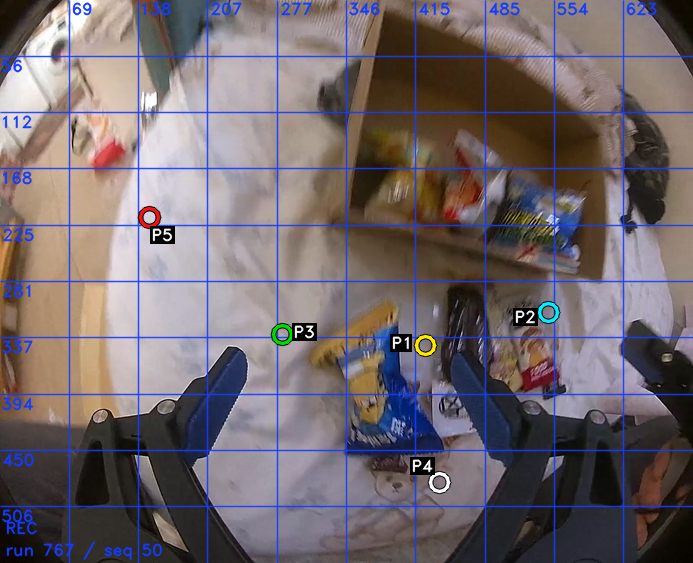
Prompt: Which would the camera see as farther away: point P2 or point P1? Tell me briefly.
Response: Farther: point P2

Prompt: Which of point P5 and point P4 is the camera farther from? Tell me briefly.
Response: Point P5 is the more distant one.

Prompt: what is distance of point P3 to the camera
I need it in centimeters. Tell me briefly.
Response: I'd say 19.5 cm.

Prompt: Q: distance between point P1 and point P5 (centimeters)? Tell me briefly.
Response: Close to 28.4 cm.

